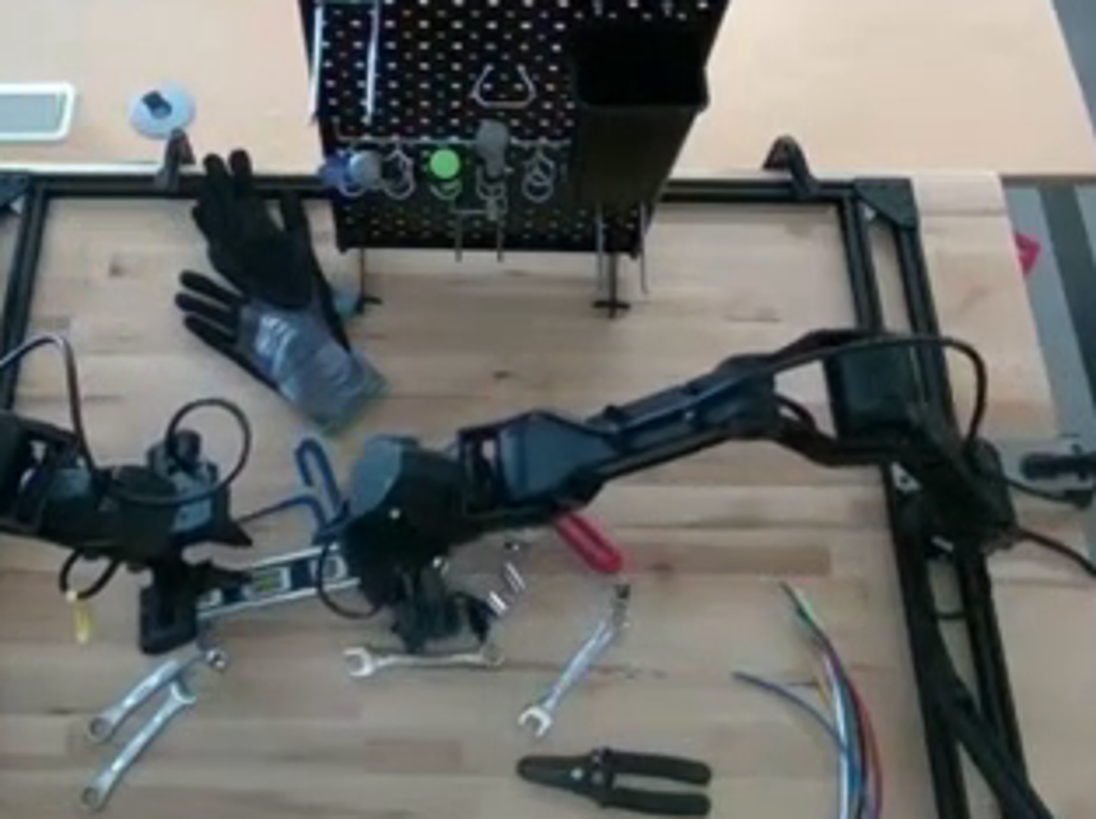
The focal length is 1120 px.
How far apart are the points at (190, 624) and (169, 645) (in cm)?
2.2
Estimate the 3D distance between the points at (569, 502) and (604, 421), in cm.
7.2
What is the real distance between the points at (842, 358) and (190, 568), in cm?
51.2
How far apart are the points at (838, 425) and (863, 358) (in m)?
0.046
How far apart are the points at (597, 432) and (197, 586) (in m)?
0.338
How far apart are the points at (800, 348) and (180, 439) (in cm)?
49.3
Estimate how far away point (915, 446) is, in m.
0.732
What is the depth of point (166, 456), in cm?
92.6
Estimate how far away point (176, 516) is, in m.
0.848
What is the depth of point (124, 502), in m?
0.769
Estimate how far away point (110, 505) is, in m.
0.761
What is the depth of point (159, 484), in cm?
78.8
